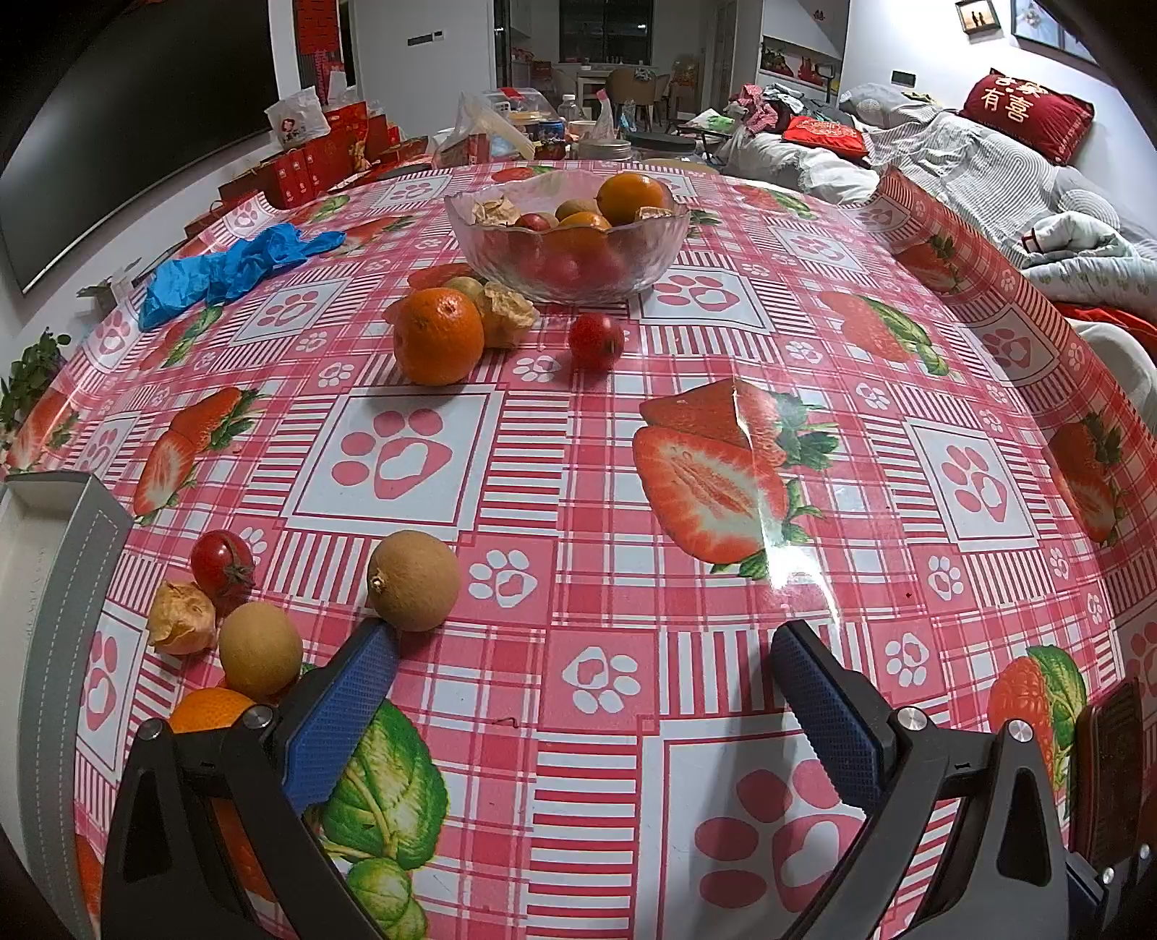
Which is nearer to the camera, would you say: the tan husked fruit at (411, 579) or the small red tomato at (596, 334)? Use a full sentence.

Of the tan husked fruit at (411, 579) and the small red tomato at (596, 334), nearest the camera position is the tan husked fruit.

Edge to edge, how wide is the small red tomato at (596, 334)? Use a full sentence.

The small red tomato at (596, 334) measures 2.2 centimeters across.

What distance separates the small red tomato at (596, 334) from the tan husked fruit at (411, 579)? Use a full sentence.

The segment joining the small red tomato at (596, 334) and the tan husked fruit at (411, 579) has a length of 11.3 centimeters.

